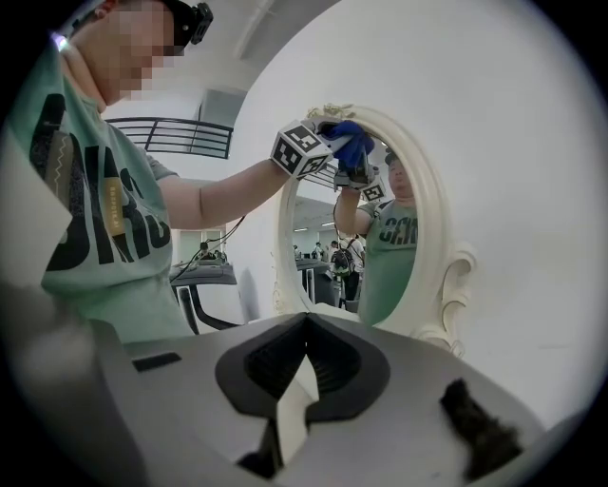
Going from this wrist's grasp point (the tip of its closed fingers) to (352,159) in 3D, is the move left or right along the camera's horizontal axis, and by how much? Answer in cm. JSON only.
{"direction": "right", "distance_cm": 11.9}

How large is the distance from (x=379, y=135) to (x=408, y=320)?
0.345 metres

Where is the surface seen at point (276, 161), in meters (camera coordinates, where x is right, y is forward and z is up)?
(-0.056, 0.250, 0.156)

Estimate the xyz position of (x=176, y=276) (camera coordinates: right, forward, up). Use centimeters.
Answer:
(-72.3, 62.6, -18.6)

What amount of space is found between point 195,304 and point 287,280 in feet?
1.889

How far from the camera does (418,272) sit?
0.188 metres

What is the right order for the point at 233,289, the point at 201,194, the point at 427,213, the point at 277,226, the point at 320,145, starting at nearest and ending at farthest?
the point at 427,213
the point at 320,145
the point at 201,194
the point at 277,226
the point at 233,289

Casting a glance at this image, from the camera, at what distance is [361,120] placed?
0.246m

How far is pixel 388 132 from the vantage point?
0.207m

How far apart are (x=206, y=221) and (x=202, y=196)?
60 mm

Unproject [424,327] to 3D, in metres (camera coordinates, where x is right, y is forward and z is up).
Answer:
(0.191, 0.173, -0.137)

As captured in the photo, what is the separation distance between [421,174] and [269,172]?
0.285 metres

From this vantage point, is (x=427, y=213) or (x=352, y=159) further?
(x=352, y=159)

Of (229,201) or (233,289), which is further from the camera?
(233,289)

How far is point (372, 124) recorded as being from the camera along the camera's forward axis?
22.8 cm

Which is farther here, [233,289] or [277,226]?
[233,289]

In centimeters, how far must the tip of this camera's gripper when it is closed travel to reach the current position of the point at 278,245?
46.3

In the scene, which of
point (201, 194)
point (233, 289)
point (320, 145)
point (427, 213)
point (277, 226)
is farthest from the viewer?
point (233, 289)

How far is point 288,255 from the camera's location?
1.842 ft

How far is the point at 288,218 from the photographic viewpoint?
1.842 feet

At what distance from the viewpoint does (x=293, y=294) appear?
20.21 inches

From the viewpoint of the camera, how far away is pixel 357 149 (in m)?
0.296

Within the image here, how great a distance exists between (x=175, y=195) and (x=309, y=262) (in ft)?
3.375

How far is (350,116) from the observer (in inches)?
10.39

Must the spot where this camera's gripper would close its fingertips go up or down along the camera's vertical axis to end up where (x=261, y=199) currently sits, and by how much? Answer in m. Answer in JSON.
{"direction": "up", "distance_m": 0.155}

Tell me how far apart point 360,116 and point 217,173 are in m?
2.683

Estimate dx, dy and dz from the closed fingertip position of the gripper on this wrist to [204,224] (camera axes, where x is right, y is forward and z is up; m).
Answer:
(-0.246, 0.206, 0.100)
